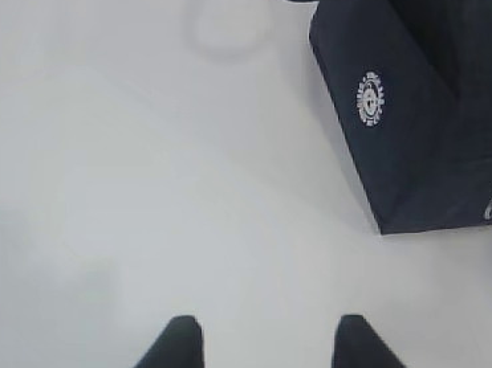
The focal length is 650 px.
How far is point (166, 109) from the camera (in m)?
0.478
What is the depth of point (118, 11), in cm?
54.0
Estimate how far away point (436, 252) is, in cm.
41.5
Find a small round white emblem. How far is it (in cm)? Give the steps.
Location: (369, 101)
Opposite edges: (370, 72), (370, 127)
Span in pixels = 127 − 72 = 55 px
Actual span ≈ 3.4 cm
Depth = focal length × actual span ÷ span in pixels = 650 × 3.4 ÷ 55 = 40.2 cm
